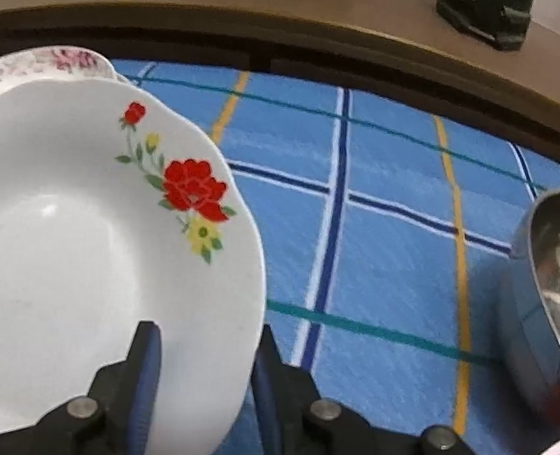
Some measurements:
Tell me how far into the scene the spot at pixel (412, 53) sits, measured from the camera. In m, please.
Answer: 0.293m.
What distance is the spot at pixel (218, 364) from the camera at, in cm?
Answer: 10.7cm.
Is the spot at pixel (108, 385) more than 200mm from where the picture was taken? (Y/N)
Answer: N.
